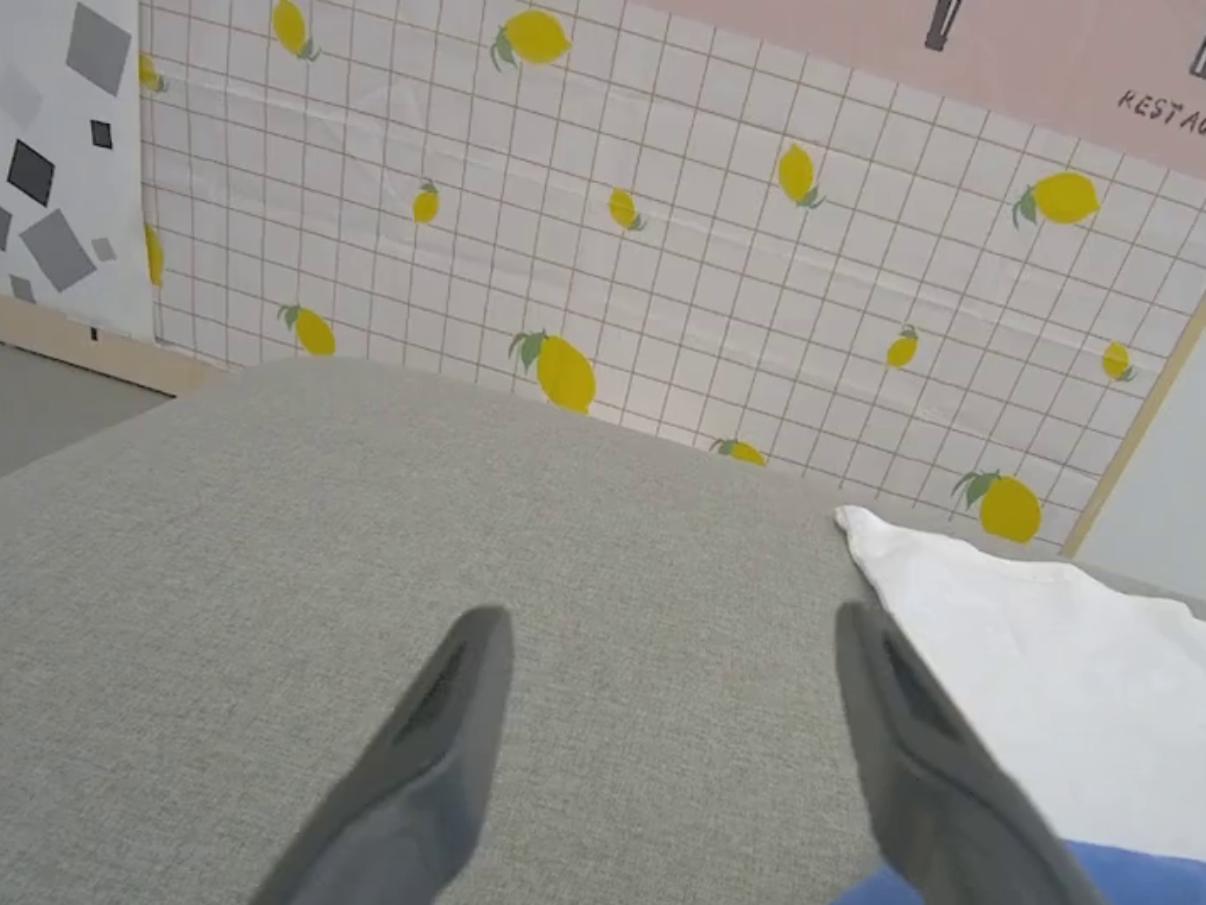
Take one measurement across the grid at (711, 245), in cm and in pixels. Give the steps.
Real size: about 126.2 cm
Edges: (142, 118), (1171, 349)
Size in the image = sqrt((1171 - 142)^2 + (349 - 118)^2) = 1055 px
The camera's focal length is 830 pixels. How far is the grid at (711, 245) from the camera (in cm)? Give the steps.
Distance = focal length * real size / size in the image = 830 * 126.2 / 1055 = 99.3 cm
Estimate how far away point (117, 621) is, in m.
0.300
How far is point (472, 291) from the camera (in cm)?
104.5
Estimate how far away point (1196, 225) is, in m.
0.873
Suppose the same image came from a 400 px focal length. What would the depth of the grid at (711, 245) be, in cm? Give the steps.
Distance = focal length * real size / size in the image = 400 * 126.2 / 1055 = 47.8 cm
